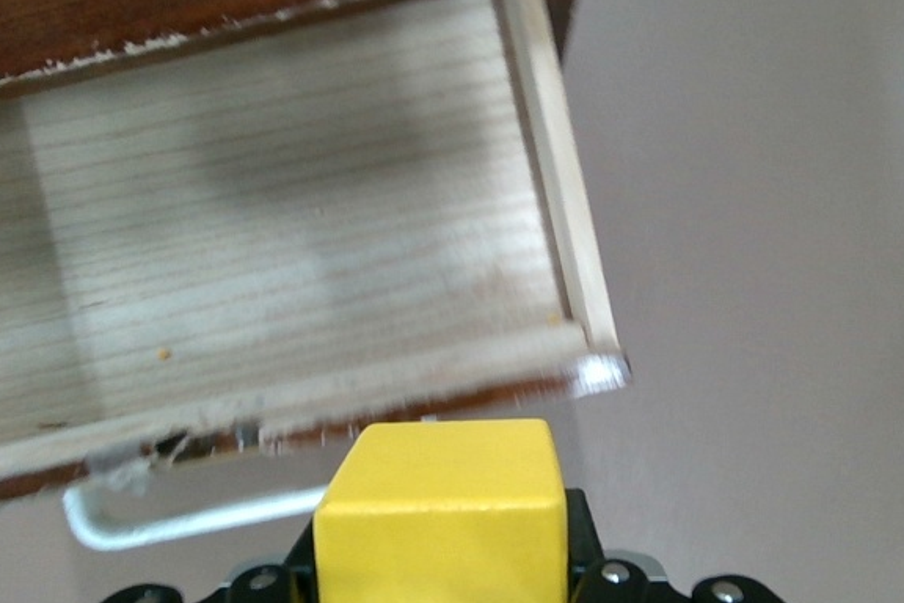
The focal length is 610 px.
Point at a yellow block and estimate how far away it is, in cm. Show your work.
Pixel: (440, 522)
Edge pixels: (316, 545), (565, 545)
Size in pixels = 565 - 316 = 249 px
True size: about 4.9 cm
Distance = focal length * true size / size in pixels = 610 * 4.9 / 249 = 12.0 cm
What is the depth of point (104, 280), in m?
0.292
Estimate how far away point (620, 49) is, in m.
0.421
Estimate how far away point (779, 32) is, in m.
0.420
